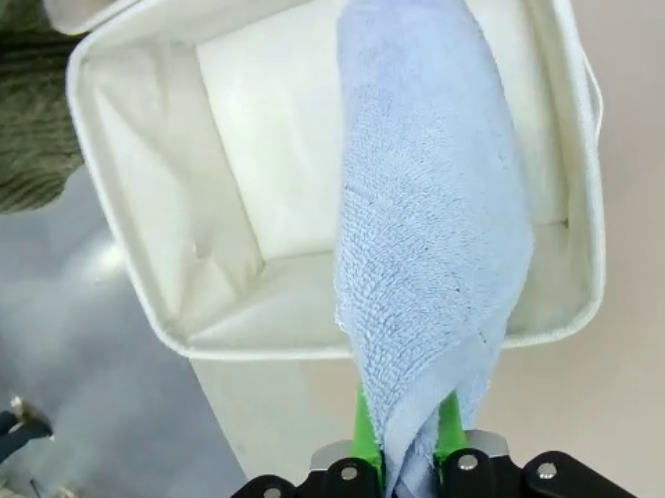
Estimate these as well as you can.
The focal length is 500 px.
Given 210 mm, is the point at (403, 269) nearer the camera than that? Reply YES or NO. YES
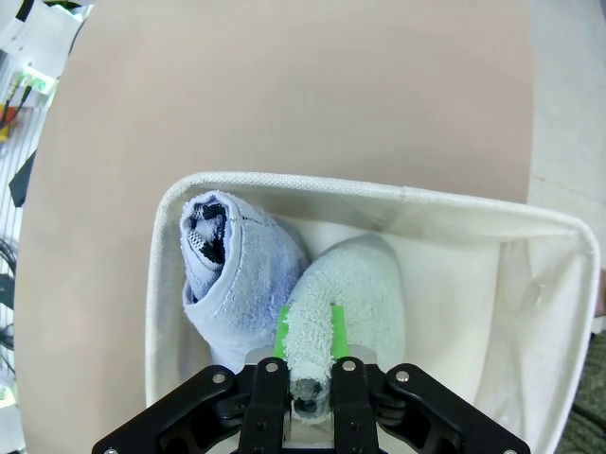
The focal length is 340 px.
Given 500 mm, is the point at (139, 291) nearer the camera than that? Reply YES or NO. YES
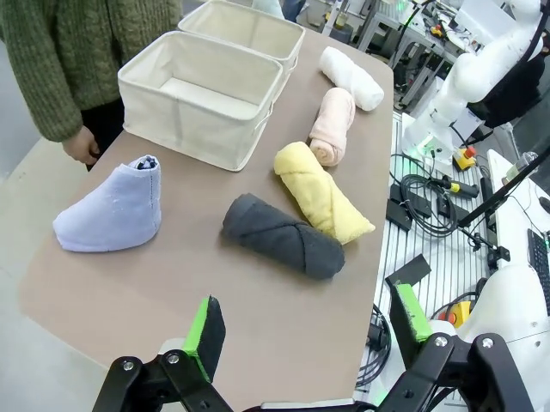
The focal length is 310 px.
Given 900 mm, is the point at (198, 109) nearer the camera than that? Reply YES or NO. YES
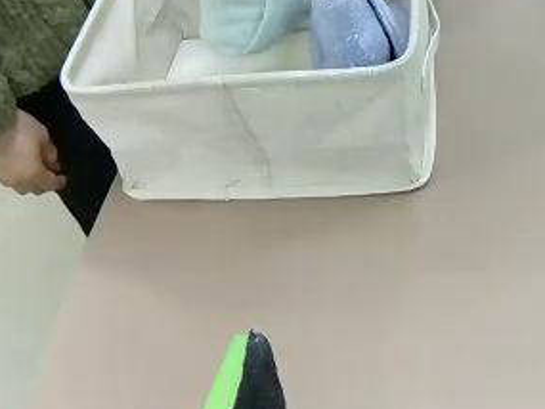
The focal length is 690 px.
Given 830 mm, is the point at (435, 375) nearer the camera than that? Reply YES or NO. YES
